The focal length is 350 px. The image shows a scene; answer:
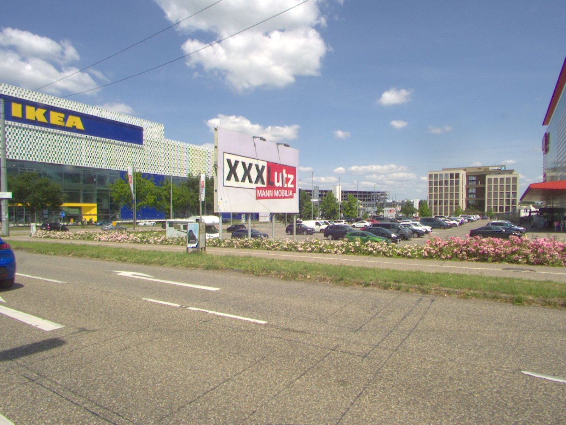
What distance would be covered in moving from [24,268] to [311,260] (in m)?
7.66

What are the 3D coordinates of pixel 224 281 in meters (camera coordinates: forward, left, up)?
(8.68, 1.47, -1.65)

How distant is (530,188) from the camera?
47799 mm

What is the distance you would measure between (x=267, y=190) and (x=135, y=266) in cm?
1132

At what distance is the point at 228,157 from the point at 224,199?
2.17 metres

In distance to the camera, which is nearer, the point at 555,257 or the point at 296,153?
the point at 555,257

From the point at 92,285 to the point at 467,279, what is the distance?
8482 mm

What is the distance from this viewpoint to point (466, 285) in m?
7.22

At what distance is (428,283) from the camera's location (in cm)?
748

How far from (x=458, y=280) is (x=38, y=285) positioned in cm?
959

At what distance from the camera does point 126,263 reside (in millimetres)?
12148

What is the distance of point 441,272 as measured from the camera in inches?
341

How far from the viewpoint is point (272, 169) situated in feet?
71.5

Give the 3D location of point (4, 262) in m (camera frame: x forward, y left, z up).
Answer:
(6.88, 5.54, -0.96)

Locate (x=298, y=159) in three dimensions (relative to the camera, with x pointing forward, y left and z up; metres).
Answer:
(24.50, -1.11, 3.60)

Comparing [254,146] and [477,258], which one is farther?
[254,146]

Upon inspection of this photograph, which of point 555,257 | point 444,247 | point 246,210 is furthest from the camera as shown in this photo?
point 246,210

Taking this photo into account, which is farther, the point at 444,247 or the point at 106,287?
the point at 444,247

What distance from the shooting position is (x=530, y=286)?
23.0 feet

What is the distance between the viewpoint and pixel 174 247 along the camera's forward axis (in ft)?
55.7

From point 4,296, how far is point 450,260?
40.2 ft

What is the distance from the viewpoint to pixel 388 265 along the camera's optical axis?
34.5 ft

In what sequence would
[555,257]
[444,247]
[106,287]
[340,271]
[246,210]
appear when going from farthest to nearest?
[246,210]
[444,247]
[555,257]
[340,271]
[106,287]
